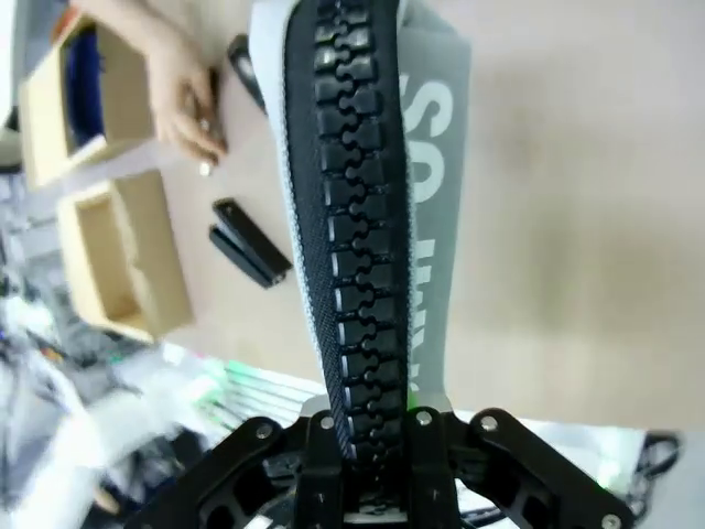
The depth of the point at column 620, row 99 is 23.3 cm.
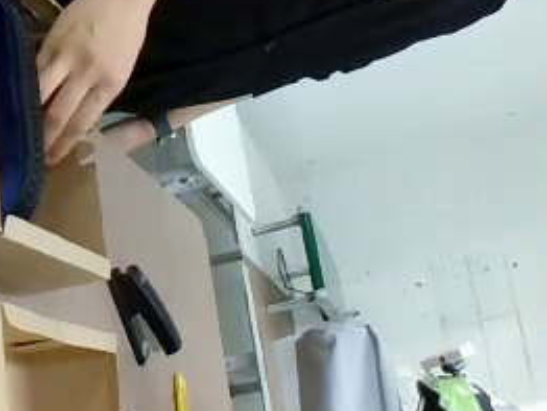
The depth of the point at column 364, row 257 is 385.6 cm.
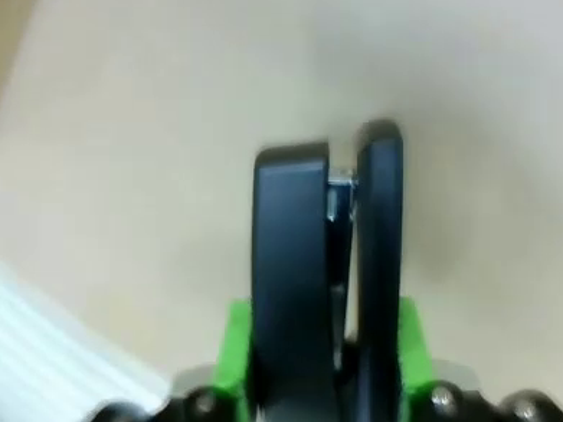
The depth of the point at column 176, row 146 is 22.0 cm.
